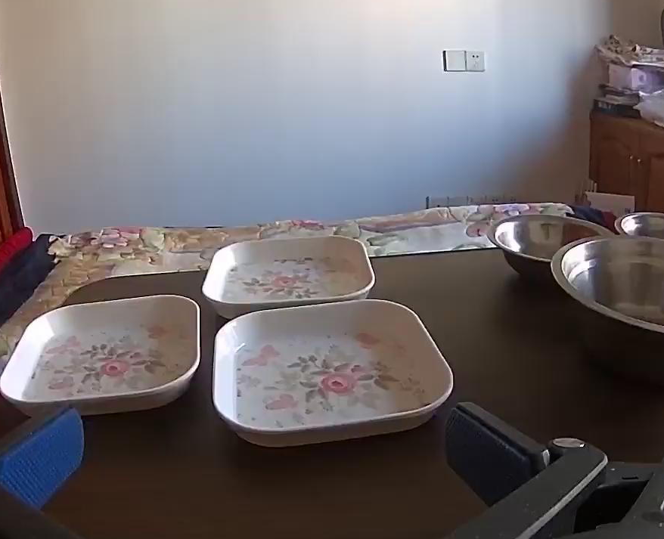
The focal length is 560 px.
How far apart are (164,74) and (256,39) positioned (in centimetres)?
37.6

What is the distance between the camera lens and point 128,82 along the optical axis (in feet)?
6.517

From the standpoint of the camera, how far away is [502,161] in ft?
7.192

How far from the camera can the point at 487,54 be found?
6.714ft

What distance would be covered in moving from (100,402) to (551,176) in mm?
2232

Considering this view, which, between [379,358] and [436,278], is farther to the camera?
[436,278]

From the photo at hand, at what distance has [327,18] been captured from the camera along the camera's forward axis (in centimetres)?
196.9

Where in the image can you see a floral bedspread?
(264, 230)

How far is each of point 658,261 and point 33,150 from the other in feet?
7.412

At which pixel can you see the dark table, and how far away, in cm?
[526,329], 41.3 cm

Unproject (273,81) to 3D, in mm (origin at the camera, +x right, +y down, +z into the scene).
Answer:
(-210, -709, 2034)

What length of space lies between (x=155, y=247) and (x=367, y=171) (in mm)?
1052

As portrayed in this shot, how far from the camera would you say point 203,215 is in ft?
7.197

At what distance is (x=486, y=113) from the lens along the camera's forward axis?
83.61 inches

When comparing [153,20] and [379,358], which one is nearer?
[379,358]

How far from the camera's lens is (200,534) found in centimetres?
24.2

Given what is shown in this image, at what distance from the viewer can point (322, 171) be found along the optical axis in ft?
7.106

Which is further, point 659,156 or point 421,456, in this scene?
point 659,156

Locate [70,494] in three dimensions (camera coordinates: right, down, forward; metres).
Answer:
(-0.137, 0.121, 0.261)
